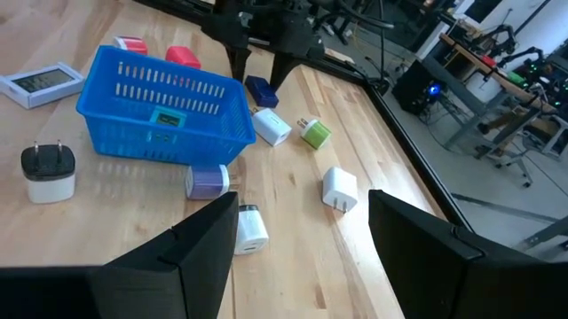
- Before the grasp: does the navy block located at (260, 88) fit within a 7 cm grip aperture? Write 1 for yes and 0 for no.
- 1
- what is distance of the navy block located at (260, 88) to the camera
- Approximately 17.9 in.
